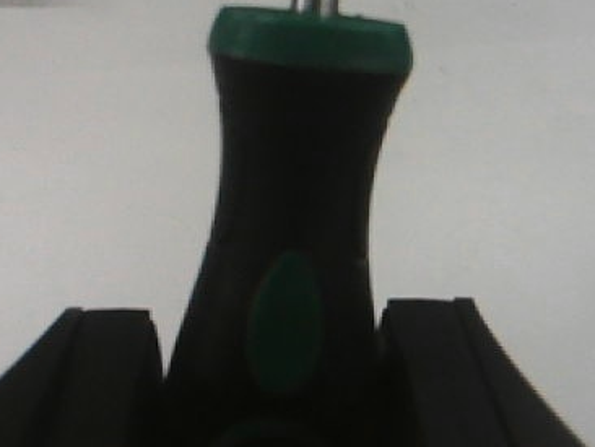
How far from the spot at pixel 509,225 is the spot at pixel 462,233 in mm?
32 mm
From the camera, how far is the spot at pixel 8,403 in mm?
Somewhere near 87 mm.
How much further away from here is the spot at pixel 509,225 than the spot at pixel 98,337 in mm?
That's about 416 mm.
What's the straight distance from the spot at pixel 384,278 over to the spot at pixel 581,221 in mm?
Approximately 140 mm.
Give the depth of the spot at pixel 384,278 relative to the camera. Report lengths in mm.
The depth is 482 mm.
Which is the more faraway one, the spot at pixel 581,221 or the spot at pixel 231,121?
The spot at pixel 581,221 is further away.
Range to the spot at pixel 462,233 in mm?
I'd say 507 mm.
